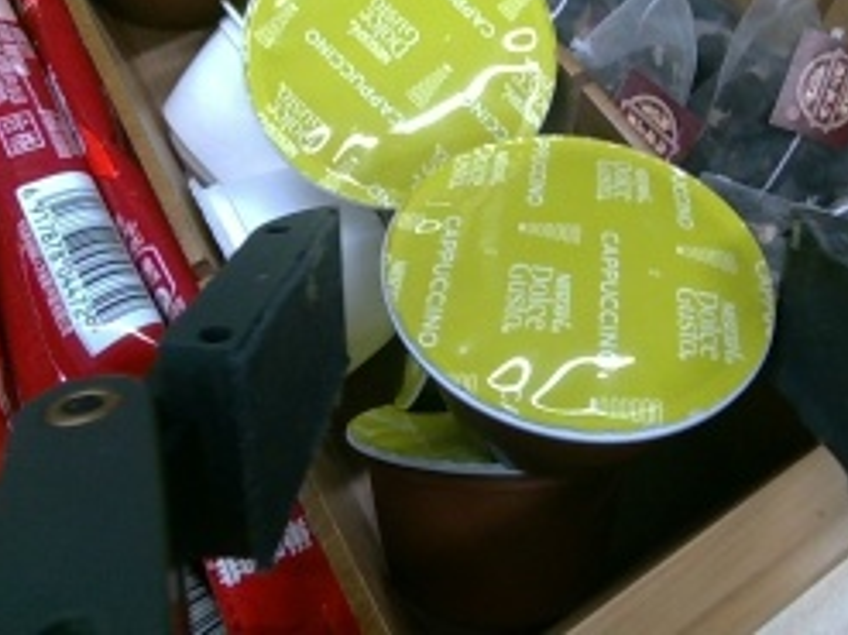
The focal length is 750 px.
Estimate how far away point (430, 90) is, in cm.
12.5
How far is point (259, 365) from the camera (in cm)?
6.7
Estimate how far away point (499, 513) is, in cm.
11.1
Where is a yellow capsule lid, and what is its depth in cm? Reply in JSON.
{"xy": [575, 276], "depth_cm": 8.6}
